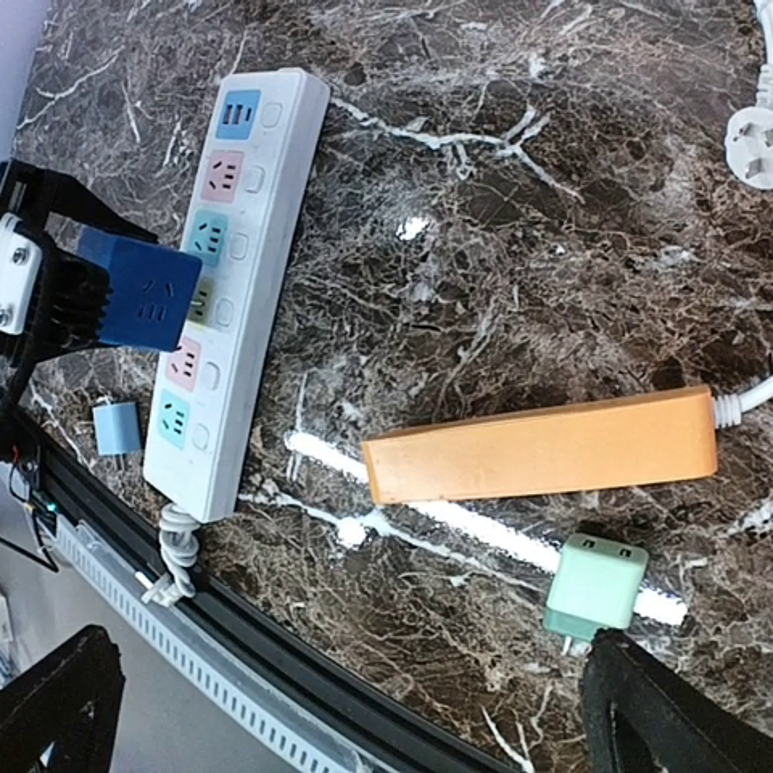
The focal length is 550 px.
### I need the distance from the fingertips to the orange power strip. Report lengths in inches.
approx. 5.5 inches

